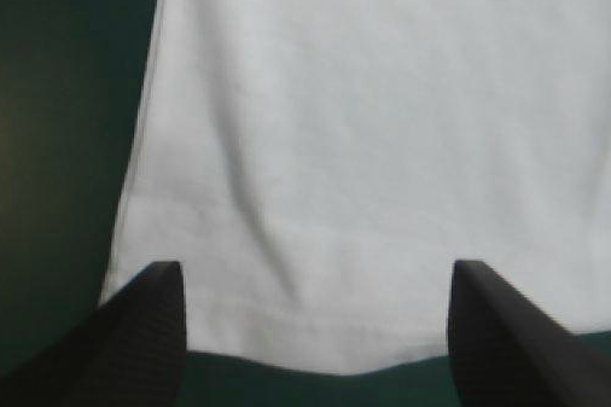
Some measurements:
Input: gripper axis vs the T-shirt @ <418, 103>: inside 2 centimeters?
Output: no
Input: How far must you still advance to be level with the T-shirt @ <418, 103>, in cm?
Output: 9.8 centimeters
